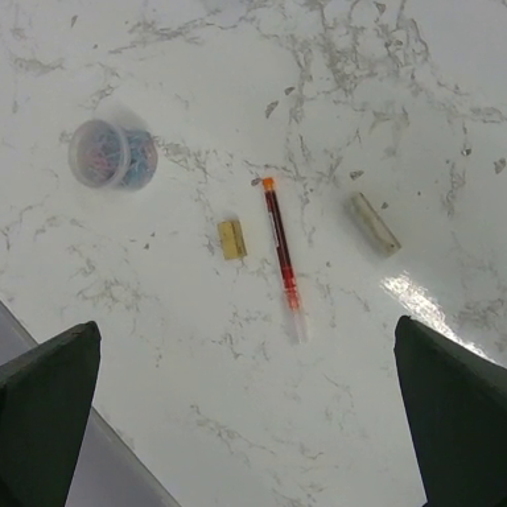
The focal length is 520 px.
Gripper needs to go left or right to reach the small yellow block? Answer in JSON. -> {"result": "left"}
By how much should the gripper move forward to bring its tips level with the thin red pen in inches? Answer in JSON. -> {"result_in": 7.1}
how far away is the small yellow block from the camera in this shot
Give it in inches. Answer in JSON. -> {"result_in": 17.2}
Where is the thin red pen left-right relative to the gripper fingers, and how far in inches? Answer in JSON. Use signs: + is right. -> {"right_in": 1.4}
